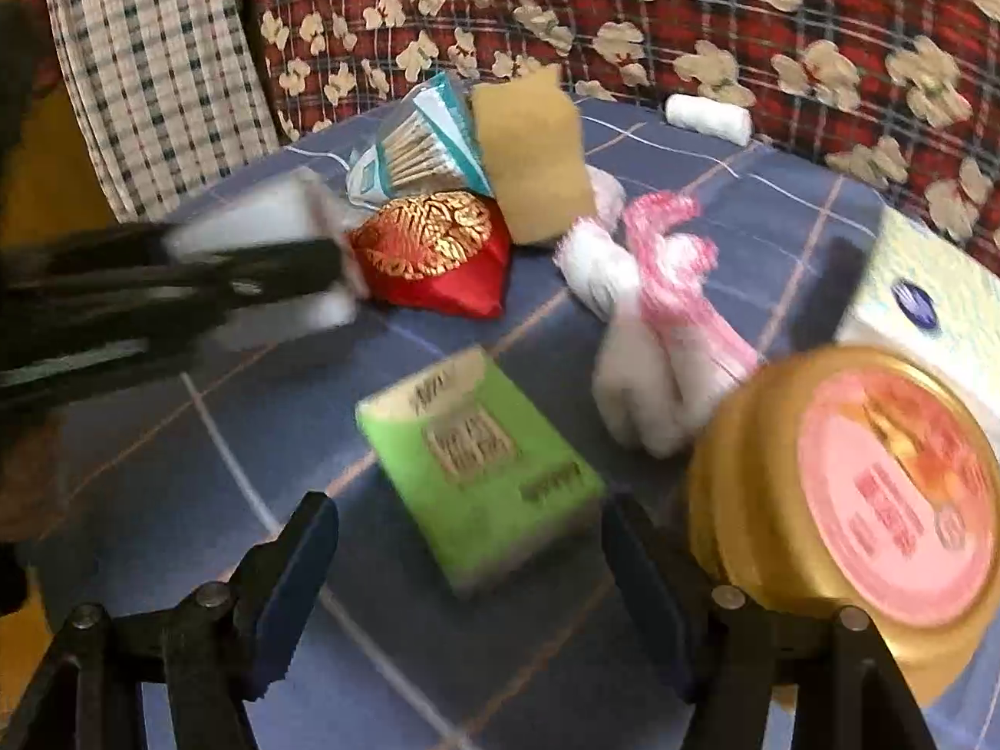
Input: A hand sweeping in sideways from the right side of the frame would come level with which one first, the white block at pixel (255, 225) or the green tissue pack?
A. the green tissue pack B. the white block
Output: A
Input: If the camera image is displayed rotated a half-turn, which side, left or right, would the pink lid be on relative to the cotton swab packet at pixel (420, 152)?
A. right B. left
Output: B
Input: Seen from the reverse side of a transparent slide of this photo, which side of the tan sponge is the white block at pixel (255, 225) on: left or right?
A. right B. left
Output: A
Input: Measuring distance in pixels from the image's bottom edge, which of the white block at pixel (255, 225) or the green tissue pack is closer?
A. the white block B. the green tissue pack
Output: B
Input: With only the camera's flash as light, would the tan sponge receive more flash light than the pink lid?
A. no B. yes
Output: A
Input: Which way should the pink lid slide to get farther from the centre of the photo, right or left?
A. left B. right
Output: B
